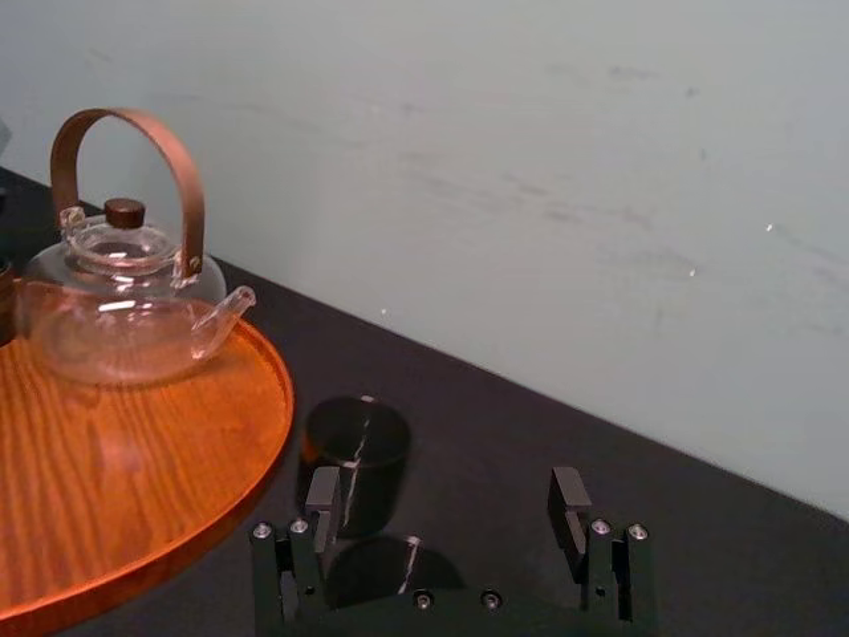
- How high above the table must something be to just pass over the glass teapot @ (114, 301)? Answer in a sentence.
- Measured up from the table, the highest point of the glass teapot @ (114, 301) is at 16 cm.
